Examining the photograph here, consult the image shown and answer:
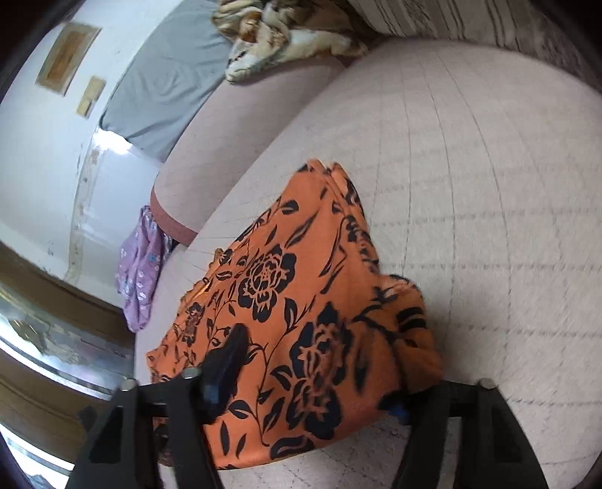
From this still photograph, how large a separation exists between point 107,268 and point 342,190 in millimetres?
1389

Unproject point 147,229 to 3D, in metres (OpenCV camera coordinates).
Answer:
(-0.559, -0.122, 0.691)

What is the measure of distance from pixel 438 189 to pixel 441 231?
3.5 centimetres

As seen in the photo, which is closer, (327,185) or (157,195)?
(327,185)

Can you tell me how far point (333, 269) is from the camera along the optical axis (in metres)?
0.153

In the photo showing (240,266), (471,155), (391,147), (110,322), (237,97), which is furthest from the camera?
(110,322)

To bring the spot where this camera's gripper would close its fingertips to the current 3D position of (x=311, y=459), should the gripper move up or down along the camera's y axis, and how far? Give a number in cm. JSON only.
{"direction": "down", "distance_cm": 9.7}

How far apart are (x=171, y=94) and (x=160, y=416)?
750mm

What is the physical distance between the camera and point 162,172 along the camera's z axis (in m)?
0.550

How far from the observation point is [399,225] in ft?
0.497

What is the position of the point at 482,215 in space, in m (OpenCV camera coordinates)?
(0.108, -0.029, 0.107)

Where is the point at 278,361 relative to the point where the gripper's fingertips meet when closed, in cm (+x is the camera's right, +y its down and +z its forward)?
(-1.8, 3.0, 2.0)

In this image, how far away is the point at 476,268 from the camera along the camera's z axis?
0.334 ft

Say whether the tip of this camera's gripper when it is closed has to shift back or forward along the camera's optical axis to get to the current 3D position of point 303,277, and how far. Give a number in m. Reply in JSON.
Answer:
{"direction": "forward", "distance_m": 0.043}

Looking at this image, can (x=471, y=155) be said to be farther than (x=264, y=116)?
No

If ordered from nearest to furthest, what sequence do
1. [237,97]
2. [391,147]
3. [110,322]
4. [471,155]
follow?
[471,155] < [391,147] < [237,97] < [110,322]

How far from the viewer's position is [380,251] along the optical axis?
0.156 meters

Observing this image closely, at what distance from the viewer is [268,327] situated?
176mm

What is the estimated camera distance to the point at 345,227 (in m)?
0.164

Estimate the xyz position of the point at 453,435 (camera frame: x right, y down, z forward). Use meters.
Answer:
(0.073, 0.084, 0.071)

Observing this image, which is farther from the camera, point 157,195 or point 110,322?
point 110,322

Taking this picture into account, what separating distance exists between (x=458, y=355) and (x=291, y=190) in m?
0.213

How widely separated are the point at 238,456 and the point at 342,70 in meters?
0.637

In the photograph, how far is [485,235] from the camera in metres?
0.103

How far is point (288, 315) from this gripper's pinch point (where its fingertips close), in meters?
0.039

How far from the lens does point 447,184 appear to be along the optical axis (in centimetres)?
13.3

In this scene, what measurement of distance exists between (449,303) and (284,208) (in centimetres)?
18.3
